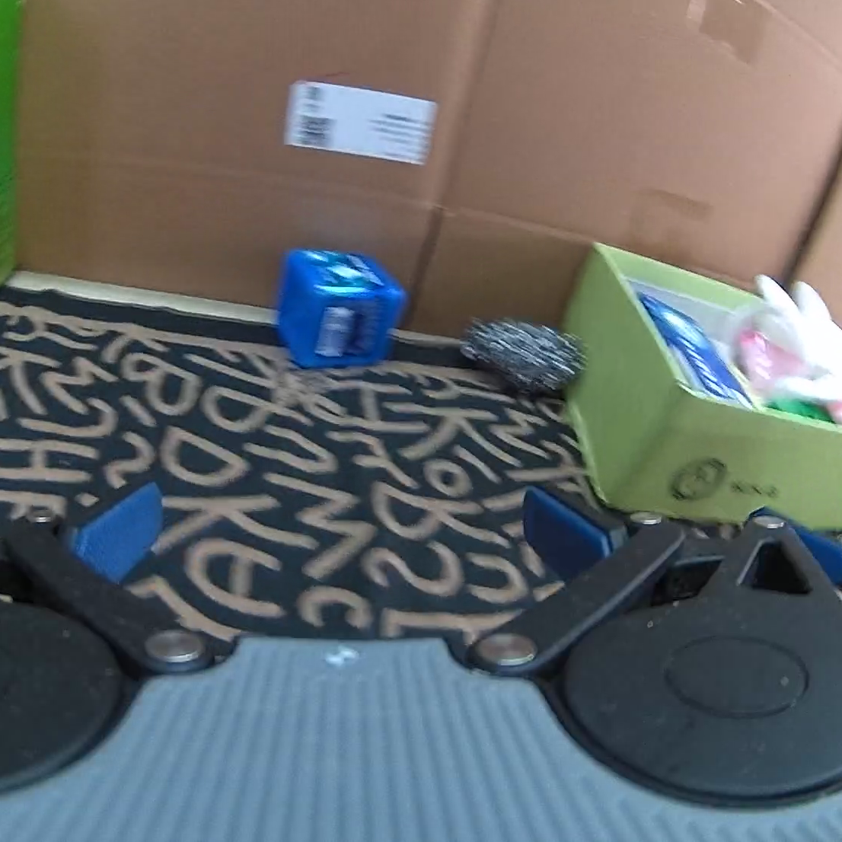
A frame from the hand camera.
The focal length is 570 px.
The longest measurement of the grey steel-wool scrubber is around 0.081 m.
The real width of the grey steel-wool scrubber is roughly 0.044 m.
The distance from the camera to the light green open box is 0.243 m.
